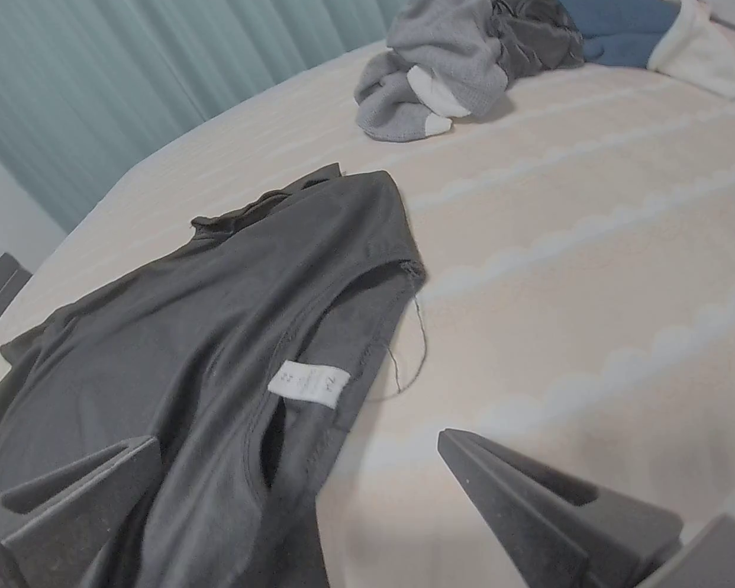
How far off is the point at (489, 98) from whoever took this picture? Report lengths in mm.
248 mm.

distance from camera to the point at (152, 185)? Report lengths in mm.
Estimated at 584 mm.

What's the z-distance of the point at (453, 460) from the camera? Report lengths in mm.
Approximately 90 mm.

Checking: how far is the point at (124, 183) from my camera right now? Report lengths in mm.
Maybe 880 mm.

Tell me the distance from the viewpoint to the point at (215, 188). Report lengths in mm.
I'd estimate 387 mm.

